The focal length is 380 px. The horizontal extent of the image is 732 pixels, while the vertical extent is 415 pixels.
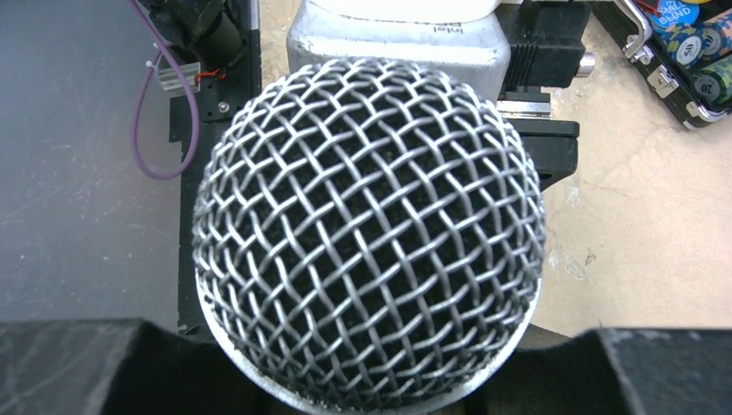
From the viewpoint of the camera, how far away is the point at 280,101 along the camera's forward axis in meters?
0.064

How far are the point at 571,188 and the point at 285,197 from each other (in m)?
0.413

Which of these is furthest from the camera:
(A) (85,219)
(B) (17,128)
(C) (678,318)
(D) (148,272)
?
(B) (17,128)

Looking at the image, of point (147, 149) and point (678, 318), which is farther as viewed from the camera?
point (147, 149)

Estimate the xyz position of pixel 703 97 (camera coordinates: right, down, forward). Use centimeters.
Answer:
(32.1, -11.2, 36.1)

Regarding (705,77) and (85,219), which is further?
(85,219)

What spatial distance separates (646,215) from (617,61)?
180 mm

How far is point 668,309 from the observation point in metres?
0.361

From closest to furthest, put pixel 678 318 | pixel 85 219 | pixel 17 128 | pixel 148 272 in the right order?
1. pixel 678 318
2. pixel 148 272
3. pixel 85 219
4. pixel 17 128

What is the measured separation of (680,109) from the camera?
382 mm

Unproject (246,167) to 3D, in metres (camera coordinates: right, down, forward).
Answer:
(-0.020, -0.007, 0.060)

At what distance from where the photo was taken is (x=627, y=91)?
415mm

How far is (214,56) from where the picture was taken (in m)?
0.465

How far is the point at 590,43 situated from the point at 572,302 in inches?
11.70

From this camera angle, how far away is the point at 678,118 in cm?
39.1

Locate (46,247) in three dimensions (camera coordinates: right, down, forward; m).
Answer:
(-0.427, 0.046, 0.484)

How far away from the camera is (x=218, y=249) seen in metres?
0.060

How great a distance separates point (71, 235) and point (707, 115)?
29.08 inches

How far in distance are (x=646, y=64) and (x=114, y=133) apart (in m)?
0.655

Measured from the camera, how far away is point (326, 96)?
0.062m

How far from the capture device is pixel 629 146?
1.317ft

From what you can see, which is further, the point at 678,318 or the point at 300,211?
the point at 678,318
